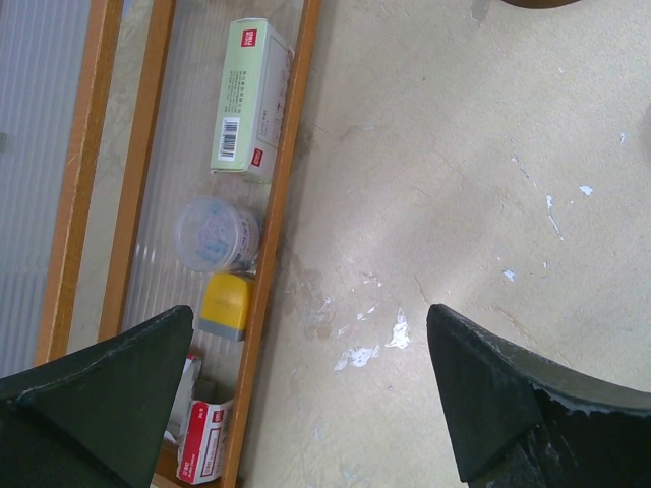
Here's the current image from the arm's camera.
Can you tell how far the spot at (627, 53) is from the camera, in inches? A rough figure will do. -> About 10 inches
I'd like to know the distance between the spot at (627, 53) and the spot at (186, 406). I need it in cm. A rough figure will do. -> About 42 centimeters
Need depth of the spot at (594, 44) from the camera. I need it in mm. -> About 251 millimeters
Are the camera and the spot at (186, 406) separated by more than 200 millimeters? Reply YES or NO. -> YES
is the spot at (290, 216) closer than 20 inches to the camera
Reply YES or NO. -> YES
